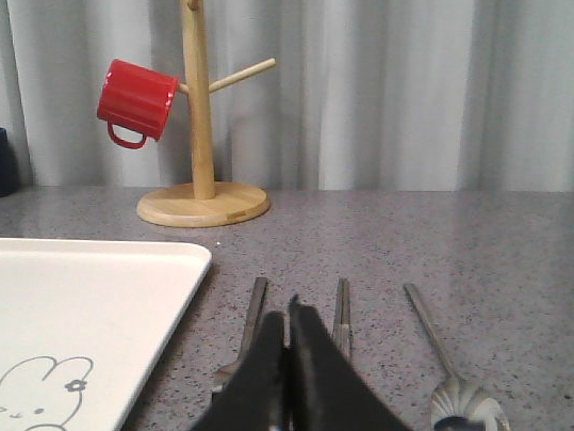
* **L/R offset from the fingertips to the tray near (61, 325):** 15 centimetres left.
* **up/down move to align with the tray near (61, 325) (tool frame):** 13 centimetres down.
